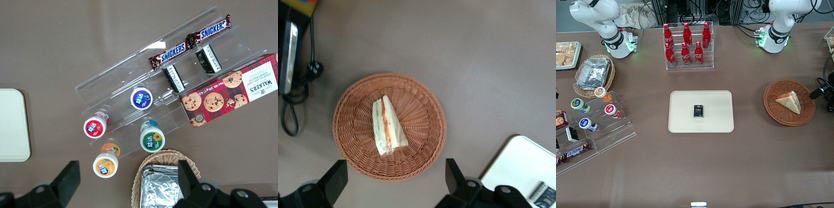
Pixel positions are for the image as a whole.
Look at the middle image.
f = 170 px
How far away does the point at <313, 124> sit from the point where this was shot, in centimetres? 48.6 cm.
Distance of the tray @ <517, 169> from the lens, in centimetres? 51.8 cm.
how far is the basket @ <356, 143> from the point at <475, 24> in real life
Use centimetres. 46.3 cm.
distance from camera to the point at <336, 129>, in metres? 0.433 m.
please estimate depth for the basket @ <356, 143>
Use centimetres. 48.1 cm.
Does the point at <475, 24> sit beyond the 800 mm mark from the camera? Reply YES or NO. NO.
